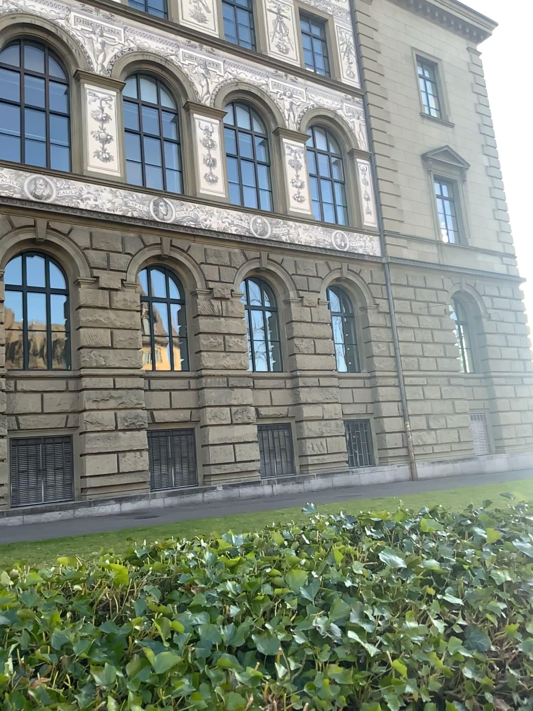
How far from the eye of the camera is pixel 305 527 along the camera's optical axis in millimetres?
1705

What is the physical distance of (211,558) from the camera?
1428 millimetres

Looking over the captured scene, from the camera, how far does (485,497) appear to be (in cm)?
231

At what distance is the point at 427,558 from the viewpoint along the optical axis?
1615 mm

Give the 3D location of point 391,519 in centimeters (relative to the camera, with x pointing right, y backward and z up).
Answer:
(39, -184, -53)

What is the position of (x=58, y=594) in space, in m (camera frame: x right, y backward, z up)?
(-0.43, -1.22, -0.51)

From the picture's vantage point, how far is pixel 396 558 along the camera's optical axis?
1.55 metres

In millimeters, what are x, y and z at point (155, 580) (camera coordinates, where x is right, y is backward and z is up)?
(-248, -1337, -525)

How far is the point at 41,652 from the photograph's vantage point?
1012mm

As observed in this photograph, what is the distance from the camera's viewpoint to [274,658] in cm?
111

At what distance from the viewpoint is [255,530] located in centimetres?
163

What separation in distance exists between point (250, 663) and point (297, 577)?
0.30 m

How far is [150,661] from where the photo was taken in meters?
1.01

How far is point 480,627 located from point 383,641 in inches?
13.7
